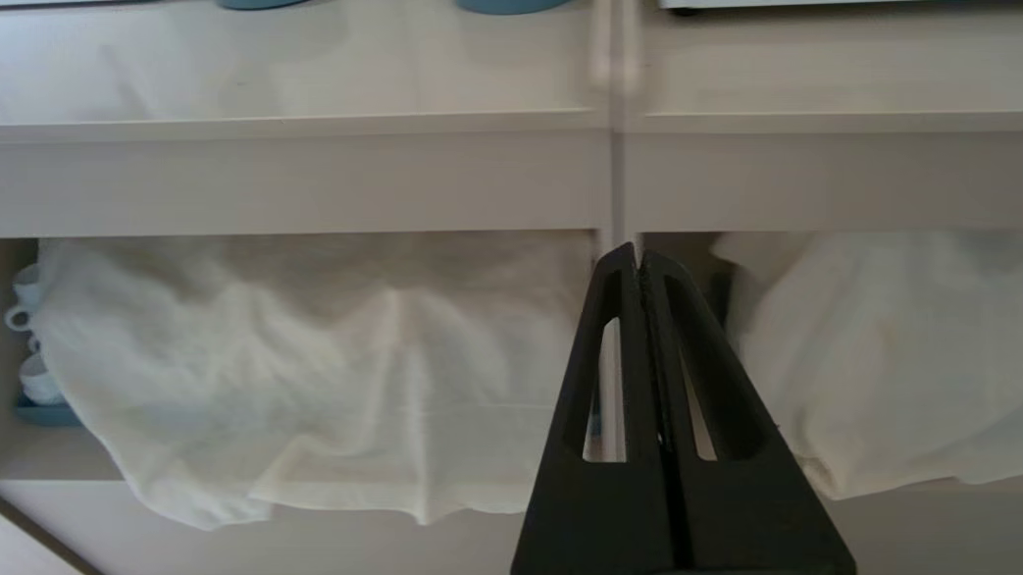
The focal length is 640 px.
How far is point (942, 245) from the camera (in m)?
0.626
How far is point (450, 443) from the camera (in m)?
0.758
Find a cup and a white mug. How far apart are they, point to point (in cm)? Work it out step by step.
Cup: pixel (39, 385), depth ≈ 83.4 cm
White mug: pixel (26, 287), depth ≈ 82.7 cm
Offset across the image ≈ 12.9 cm
Depth offset = 83.4 - 82.7 = 0.7 cm
Straight-line distance = sqrt(offset across the image^2 + depth offset^2) = sqrt(12.9^2 + 0.7^2) = 12.9 cm
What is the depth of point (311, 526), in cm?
85.6
